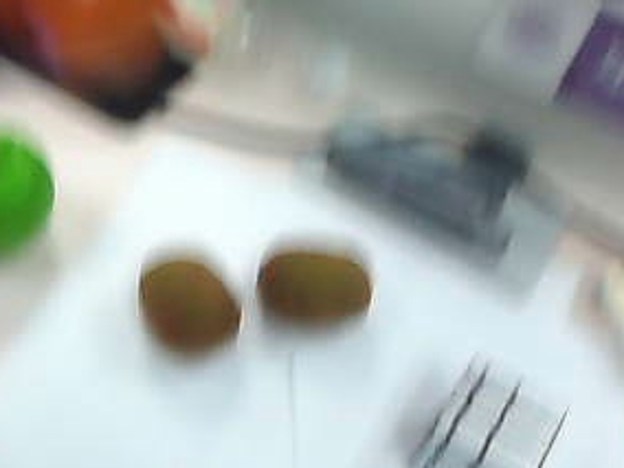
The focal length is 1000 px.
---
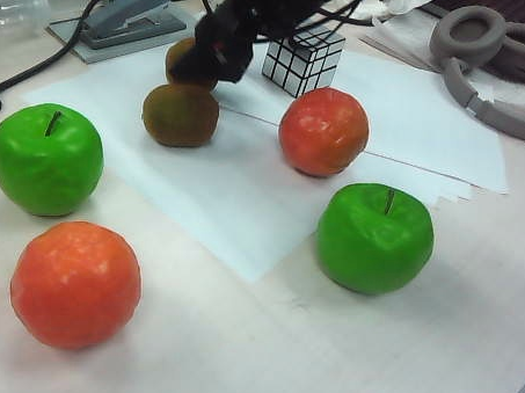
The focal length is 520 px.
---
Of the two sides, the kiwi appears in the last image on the left.
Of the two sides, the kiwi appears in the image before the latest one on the left.
